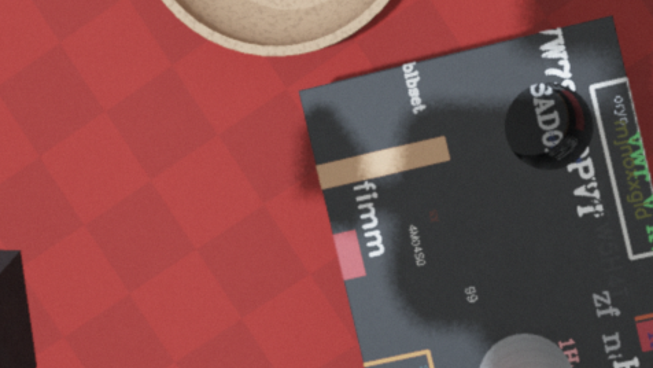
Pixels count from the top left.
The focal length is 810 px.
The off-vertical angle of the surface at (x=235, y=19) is 36°.
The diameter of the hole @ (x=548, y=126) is 0.029 meters.
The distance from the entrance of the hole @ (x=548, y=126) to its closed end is 0.053 meters.
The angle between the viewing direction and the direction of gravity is 11°.
